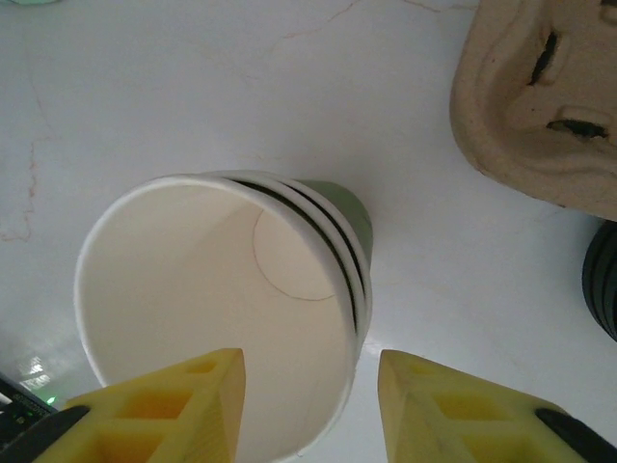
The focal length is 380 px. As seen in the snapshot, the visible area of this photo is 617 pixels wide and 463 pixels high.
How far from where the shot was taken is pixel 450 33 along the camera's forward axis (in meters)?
0.199

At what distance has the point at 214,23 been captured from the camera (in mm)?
234

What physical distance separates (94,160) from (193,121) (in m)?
0.091

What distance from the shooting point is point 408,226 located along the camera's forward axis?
0.744 feet

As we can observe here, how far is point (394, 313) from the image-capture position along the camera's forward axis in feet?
0.789

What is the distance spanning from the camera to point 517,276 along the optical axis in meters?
0.215

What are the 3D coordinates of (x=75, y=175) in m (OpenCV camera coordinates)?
(-0.178, -0.044, 0.290)

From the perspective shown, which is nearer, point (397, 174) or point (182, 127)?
point (397, 174)

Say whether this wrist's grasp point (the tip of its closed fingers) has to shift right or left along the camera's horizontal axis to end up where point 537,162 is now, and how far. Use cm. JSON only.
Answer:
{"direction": "right", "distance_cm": 7.4}

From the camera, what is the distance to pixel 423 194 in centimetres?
22.0

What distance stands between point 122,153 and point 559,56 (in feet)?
0.869

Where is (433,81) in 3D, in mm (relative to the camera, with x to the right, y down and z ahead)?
(69, -82, 206)

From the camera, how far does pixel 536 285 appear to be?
21.3cm

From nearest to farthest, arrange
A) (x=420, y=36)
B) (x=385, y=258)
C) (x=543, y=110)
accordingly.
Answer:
(x=543, y=110) < (x=420, y=36) < (x=385, y=258)

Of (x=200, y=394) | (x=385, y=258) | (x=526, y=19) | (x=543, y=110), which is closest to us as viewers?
(x=200, y=394)

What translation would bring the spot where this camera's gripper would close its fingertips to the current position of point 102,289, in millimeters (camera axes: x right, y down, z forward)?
(-71, -14, 35)

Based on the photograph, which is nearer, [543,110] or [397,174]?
[543,110]

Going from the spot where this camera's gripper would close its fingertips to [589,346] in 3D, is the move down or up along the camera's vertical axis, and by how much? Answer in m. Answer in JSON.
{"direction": "down", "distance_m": 0.031}

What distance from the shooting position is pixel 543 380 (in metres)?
0.223

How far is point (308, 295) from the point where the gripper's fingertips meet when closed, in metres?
0.154

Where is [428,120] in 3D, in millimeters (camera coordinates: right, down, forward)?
(68, -62, 211)

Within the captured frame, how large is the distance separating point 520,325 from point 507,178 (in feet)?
0.429

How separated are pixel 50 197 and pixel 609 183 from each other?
1.158 feet

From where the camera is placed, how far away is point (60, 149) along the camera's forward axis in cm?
28.9

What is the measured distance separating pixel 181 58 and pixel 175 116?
3.7 cm

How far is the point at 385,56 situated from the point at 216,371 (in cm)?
19.4
